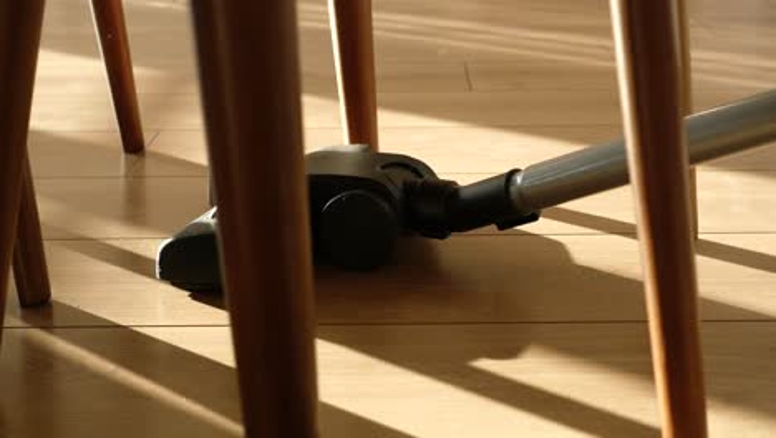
distance between the chair leg foot located at <30, 249> and the black vacuum nozzle located at <357, 213>: 0.28 meters.
depth to the chair leg foot located at <30, 249>: 1.47 meters.
distant one of the point at <272, 52>, the point at <101, 292>: The point at <101, 292>.
depth at the black vacuum nozzle: 1.50 meters.
deeper object, the point at <213, 115> vs the point at <140, 317>: The point at <140, 317>.
